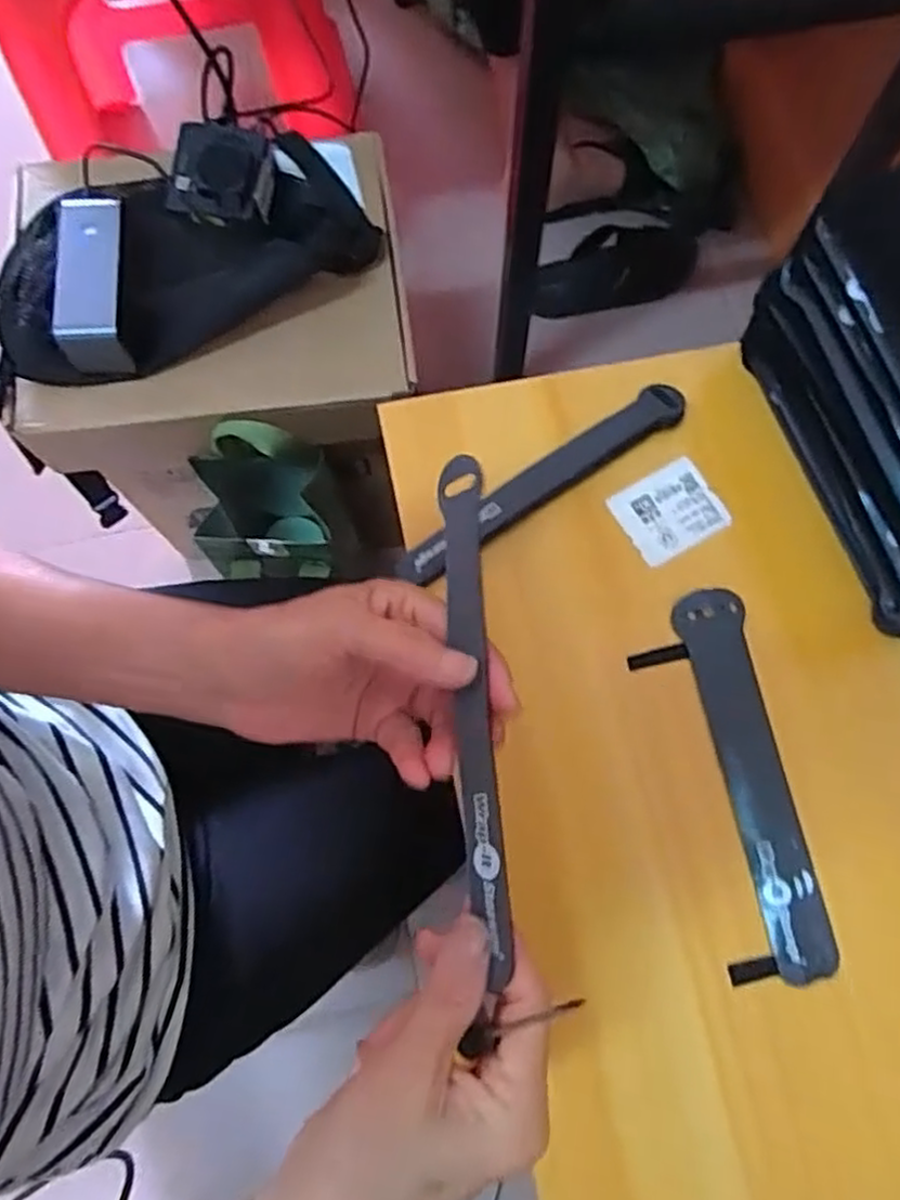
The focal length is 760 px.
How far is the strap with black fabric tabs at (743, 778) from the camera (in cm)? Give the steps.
Edge pixels: (684, 594), (792, 986)
Physical size ≈ 21.2 cm
Apparent size = √((792 - 684)² + (986 - 594)²) = 407 px
Distance = focal length · physical size / apparent size = 760 · 21.2 / 407 = 39.6 cm
